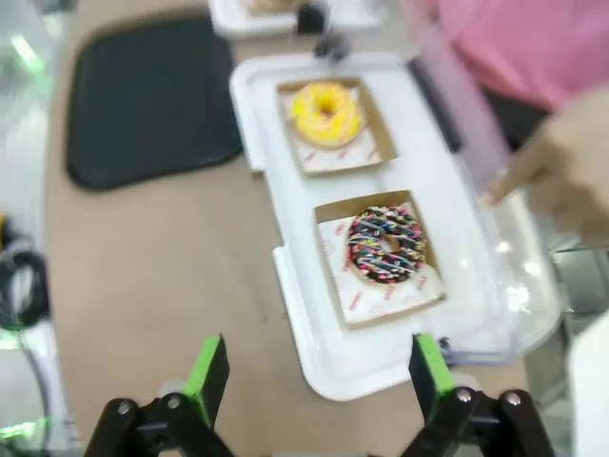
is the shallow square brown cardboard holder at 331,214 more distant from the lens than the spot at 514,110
no

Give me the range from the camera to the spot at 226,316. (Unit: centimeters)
36.8 centimeters

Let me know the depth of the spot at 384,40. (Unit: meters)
0.516 meters

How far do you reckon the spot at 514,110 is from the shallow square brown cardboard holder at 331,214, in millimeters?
412 millimeters

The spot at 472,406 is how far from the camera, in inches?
3.3 inches

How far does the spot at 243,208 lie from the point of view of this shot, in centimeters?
40.8 centimeters

